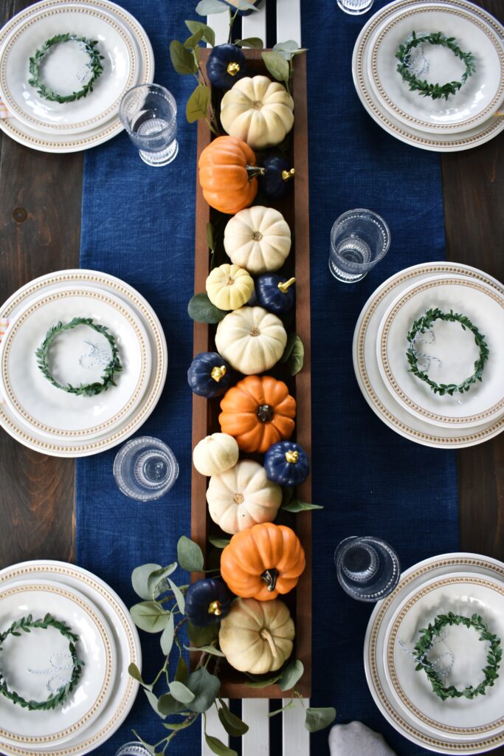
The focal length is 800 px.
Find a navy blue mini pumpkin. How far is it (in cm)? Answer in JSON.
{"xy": [207, 602], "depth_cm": 105.3}
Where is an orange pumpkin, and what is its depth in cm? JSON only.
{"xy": [263, 562], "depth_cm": 104.7}
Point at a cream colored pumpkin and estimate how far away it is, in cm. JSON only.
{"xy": [257, 635], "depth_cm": 106.4}
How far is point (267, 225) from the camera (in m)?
1.151
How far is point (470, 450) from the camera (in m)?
1.338
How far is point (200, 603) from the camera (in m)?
1.049
